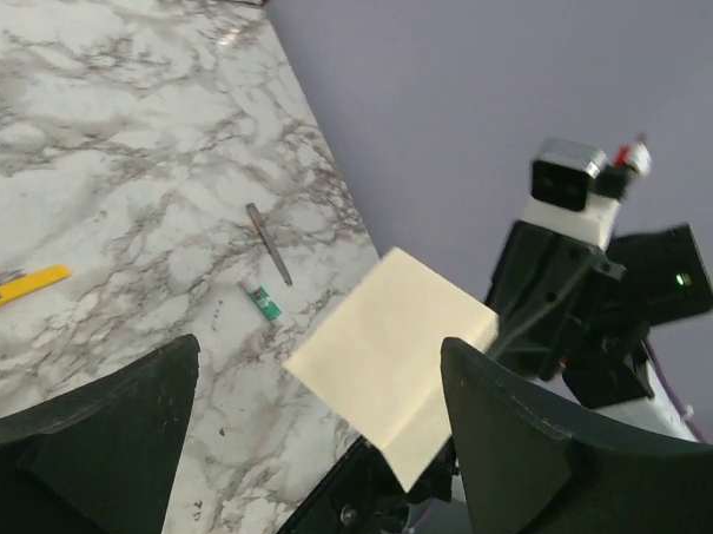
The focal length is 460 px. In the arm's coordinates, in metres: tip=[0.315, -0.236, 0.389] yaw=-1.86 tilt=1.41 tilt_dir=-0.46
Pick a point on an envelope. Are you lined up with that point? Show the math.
Envelope: pixel (371, 360)
Going straight down, the gripper lands at: (6, 450)
Gap right in the picture ≈ 0.093 m
Gap up in the picture ≈ 0.030 m
Picture right, in the arm's axes = (cos(yaw), sin(yaw)) = (cos(-1.86), sin(-1.86)) = (-0.285, -0.958)
Picture up, in the arm's axes = (-sin(yaw), cos(yaw)) = (0.958, -0.285)
Move = gap right × picture right + gap up × picture up = 0.093 × (-0.285, -0.958) + 0.030 × (0.958, -0.285) = (0.002, -0.098) m
Goal = tip + move = (0.315, -0.236) + (0.002, -0.098) = (0.317, -0.334) m
Distance to move = √(0.002² + (-0.098)²) = 0.098 m
Lined up (within 0.02 m)? 0.098 ≥ 0.02, so no
